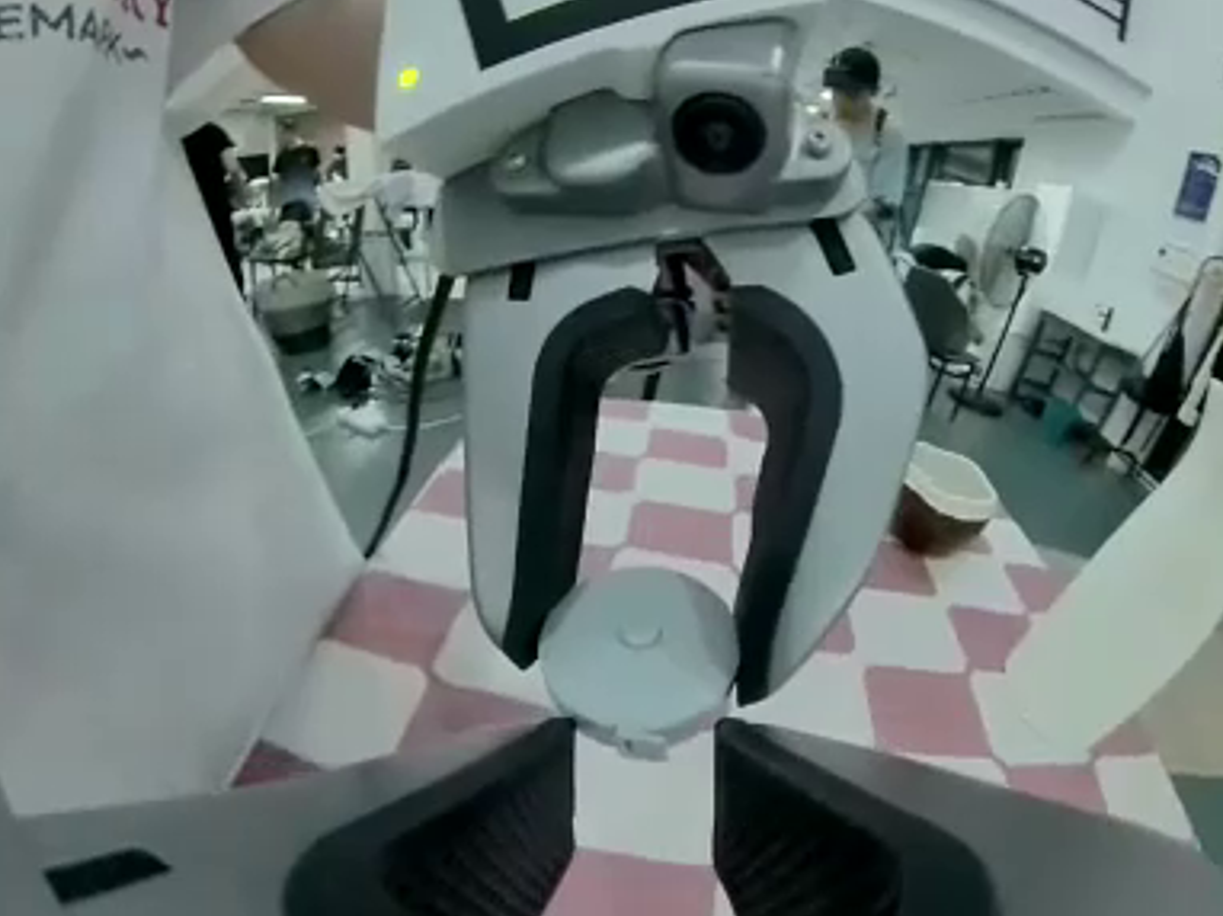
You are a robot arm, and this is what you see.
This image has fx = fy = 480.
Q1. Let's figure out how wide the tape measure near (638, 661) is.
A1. About 4.9 cm, judging by the image.

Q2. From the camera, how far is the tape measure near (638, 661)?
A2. The tape measure near (638, 661) sits about 12.1 cm away.

